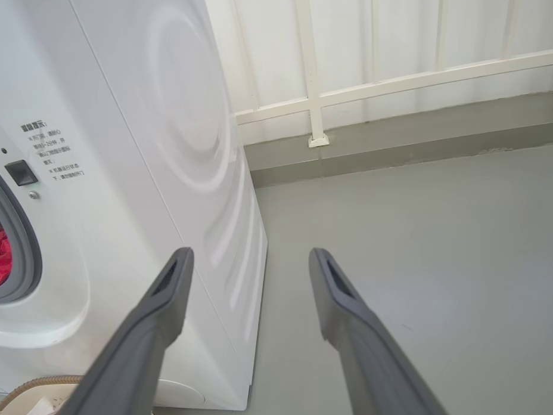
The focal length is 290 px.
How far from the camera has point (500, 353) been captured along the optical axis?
1.620 feet

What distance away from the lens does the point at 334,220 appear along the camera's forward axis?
88.1cm

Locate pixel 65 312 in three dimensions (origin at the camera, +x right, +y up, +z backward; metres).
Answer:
(-0.281, -0.138, -0.345)

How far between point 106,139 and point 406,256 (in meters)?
0.680

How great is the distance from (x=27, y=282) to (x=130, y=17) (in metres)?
0.325

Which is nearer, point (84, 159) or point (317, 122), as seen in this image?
point (84, 159)

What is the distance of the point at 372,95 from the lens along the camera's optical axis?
43.22 inches

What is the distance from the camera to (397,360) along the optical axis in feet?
0.220

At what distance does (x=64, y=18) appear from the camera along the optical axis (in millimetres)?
190

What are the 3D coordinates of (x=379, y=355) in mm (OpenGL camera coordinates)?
(24, -35, -68)

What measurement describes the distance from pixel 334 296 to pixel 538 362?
59.4cm

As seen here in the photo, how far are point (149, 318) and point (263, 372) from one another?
530 millimetres

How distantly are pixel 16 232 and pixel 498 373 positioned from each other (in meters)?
0.693

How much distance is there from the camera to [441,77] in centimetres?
106.1

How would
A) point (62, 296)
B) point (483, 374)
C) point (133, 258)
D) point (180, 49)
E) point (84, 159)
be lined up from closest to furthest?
point (84, 159) → point (133, 258) → point (62, 296) → point (180, 49) → point (483, 374)

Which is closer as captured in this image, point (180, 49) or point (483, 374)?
point (180, 49)

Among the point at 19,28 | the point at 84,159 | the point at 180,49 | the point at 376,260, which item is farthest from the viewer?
the point at 376,260

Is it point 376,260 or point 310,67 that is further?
point 310,67

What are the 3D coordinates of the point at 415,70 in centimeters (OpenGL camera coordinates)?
(46.7, 46.4, -108.5)

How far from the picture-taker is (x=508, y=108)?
1.105m

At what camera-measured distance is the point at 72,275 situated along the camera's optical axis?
304 millimetres

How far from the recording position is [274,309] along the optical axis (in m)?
0.645

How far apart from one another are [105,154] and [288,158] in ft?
3.111
